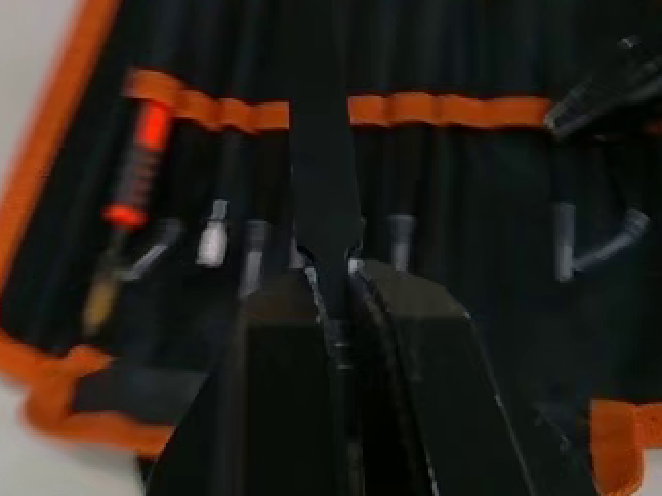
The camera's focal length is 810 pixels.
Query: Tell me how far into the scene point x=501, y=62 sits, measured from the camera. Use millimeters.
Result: Roughly 263 millimetres.
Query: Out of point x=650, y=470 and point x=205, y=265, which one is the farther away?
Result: Point x=205, y=265 is more distant.
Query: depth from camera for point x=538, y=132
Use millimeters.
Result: I'd say 248 millimetres.
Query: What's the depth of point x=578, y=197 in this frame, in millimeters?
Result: The camera is 236 millimetres from point x=578, y=197.
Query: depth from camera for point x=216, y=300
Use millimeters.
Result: Somewhere near 239 millimetres.
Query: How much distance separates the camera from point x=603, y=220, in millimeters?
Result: It's 233 millimetres away.
